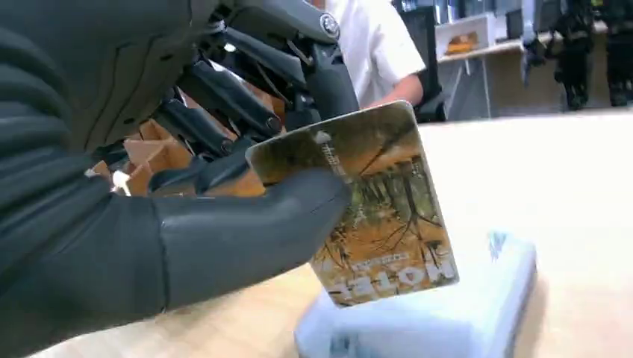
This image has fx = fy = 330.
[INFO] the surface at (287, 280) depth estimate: 9.4 inches
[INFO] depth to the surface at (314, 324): 6.6 inches
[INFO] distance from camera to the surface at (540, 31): 74.1 inches
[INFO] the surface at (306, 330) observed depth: 6.5 inches
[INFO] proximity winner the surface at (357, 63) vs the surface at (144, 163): the surface at (144, 163)
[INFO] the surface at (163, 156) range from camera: 11.9 inches
